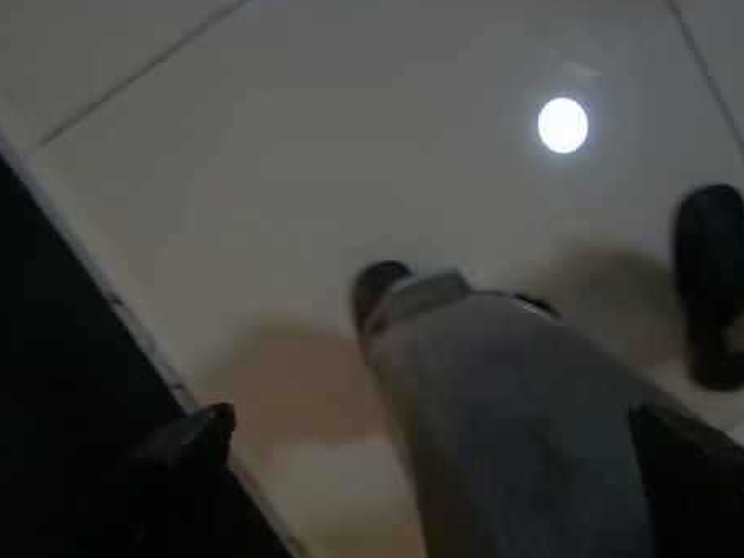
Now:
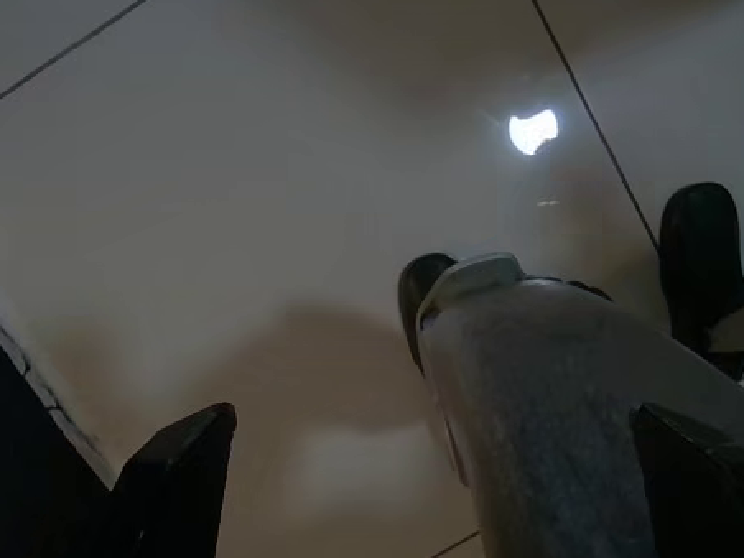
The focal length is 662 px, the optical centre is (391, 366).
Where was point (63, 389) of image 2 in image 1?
[177, 357]
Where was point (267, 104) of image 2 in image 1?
[388, 60]
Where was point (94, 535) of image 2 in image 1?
on the gripper
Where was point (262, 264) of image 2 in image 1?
[381, 225]
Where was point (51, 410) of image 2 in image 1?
[166, 379]
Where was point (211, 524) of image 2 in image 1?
on the gripper
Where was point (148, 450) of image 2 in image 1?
on the gripper
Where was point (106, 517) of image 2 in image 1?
on the gripper
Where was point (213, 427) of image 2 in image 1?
on the gripper
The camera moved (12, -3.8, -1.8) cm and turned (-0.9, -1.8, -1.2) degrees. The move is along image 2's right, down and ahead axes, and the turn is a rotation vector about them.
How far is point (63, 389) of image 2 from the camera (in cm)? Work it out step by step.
Match in image 1: (177, 357)
Lens distortion: small
With the camera's turn undone = (177, 357) rotated by (0.9, 1.8, 1.2) degrees = (200, 343)
Shift in x = 200 - 63 = 137 px
Pixels from centre = 200 - 391 = -191 px
Depth = (focal length * move right - pixels from centre * move ahead) / shift = (662 * 12 - (-191) * (-1.8)) / 137 = (7944 - 343.8) / 137 = 7600.2 / 137 = 55.5 cm
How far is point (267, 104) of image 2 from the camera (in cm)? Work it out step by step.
Match in image 1: (388, 60)
Lens distortion: small
With the camera's turn undone = (388, 60) rotated by (0.9, 1.8, 1.2) degrees = (415, 47)
Shift in x = 415 - 267 = 148 px
Pixels from centre = 415 - 391 = 24 px
Depth = (focal length * move right - pixels from centre * move ahead) / shift = (662 * 12 - 24 * (-1.8)) / 148 = (7944 - (-43.2)) / 148 = 7987.2 / 148 = 54.0 cm
